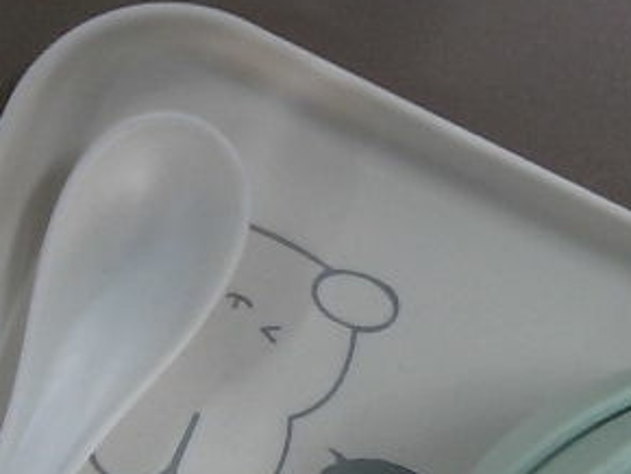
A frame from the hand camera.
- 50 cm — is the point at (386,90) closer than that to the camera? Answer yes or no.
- yes
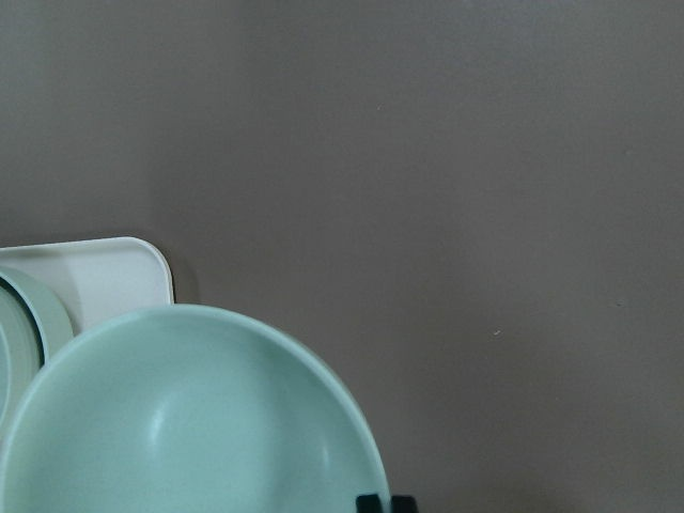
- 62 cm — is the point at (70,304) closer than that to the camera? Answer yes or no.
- yes
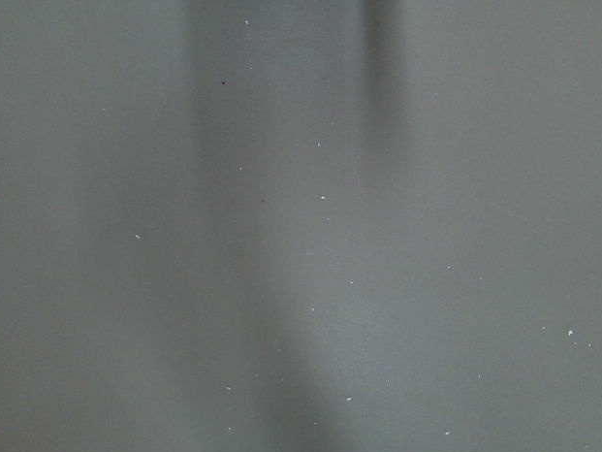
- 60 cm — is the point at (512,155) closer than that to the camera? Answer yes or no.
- yes
